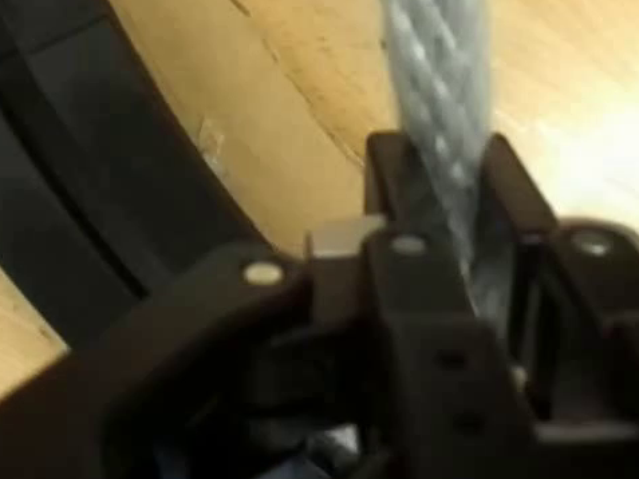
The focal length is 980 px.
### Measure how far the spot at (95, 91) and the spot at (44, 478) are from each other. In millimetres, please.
186 mm

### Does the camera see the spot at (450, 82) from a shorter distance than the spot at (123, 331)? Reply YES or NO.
NO

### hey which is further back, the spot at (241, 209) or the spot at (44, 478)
The spot at (241, 209)

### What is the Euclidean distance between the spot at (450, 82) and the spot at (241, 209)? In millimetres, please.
153 mm

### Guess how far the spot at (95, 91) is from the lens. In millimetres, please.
259 mm

